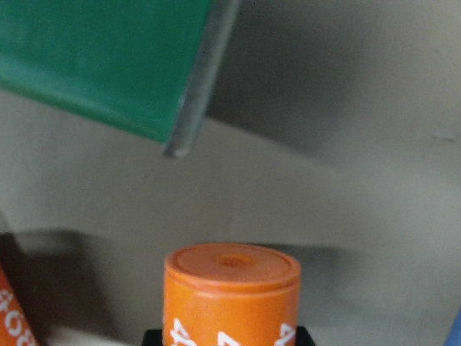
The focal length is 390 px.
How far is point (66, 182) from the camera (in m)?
0.146
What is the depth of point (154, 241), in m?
0.154
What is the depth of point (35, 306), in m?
0.153
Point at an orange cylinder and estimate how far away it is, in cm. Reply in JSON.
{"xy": [233, 293], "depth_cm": 11.8}
